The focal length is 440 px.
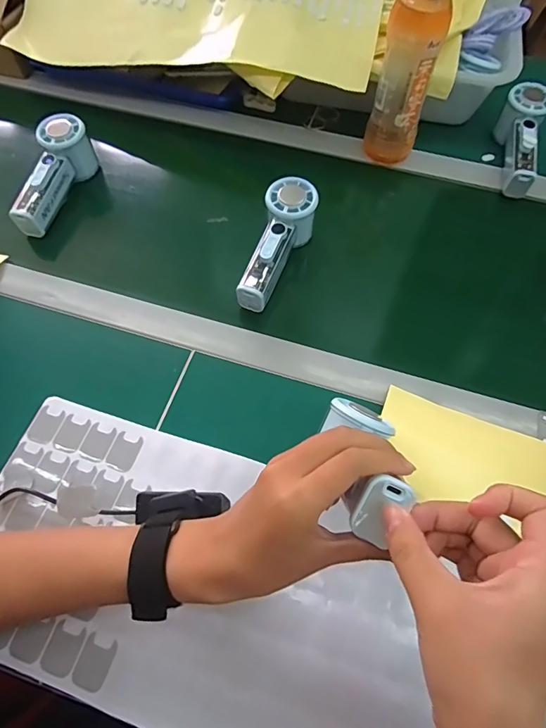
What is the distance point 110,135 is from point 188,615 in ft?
2.56

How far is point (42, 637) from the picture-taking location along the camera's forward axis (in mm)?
329

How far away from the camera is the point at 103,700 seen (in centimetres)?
30.7

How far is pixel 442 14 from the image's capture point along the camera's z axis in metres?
0.44

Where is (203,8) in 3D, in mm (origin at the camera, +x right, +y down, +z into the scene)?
(-89, -456, 562)

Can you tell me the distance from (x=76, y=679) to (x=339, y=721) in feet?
0.62

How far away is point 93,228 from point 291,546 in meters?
0.51

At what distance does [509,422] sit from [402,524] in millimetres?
255

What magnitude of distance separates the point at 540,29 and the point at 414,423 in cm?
217.8

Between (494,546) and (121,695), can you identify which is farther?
(121,695)

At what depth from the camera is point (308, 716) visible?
1.003 feet

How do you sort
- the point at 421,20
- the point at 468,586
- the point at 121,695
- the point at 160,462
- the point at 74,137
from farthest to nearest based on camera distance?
the point at 74,137 > the point at 421,20 > the point at 160,462 > the point at 121,695 > the point at 468,586

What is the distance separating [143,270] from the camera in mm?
653

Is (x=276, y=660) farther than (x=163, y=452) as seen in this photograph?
No

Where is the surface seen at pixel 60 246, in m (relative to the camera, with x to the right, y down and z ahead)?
(-0.271, -0.150, 0.559)

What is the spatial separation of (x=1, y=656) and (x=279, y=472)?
10.45 inches

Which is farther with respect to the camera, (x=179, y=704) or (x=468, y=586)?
(x=179, y=704)

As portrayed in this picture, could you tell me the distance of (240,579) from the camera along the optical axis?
265 mm

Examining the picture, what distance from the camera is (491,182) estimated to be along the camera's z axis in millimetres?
578

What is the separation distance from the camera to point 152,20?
572 millimetres

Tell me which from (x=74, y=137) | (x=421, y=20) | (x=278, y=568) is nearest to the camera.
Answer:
(x=278, y=568)

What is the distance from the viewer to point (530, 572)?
19.5 cm

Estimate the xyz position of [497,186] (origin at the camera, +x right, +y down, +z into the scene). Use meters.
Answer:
(0.293, -0.232, 0.573)
